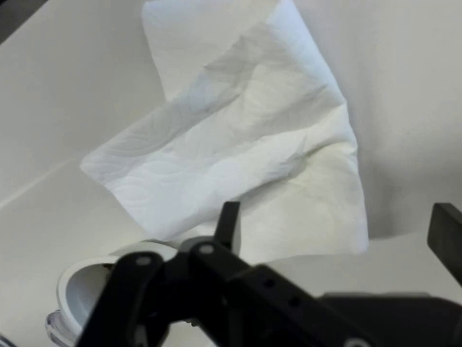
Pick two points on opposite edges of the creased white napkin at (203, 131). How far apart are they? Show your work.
True size ≈ 13.8 cm
Edges: (123, 131), (352, 131)
Size in pixels = 352 - 123 = 229 px
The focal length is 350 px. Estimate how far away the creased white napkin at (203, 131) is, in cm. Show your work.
Distance from the camera = focal length · true size / size in pixels = 350 · 13.8 / 229 = 21.1 cm
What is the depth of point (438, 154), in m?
0.233
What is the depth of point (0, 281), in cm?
42.9
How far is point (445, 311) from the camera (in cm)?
9.0
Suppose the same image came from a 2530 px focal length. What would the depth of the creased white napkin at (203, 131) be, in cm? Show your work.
Distance from the camera = focal length · true size / size in pixels = 2530 · 13.8 / 229 = 152.5 cm
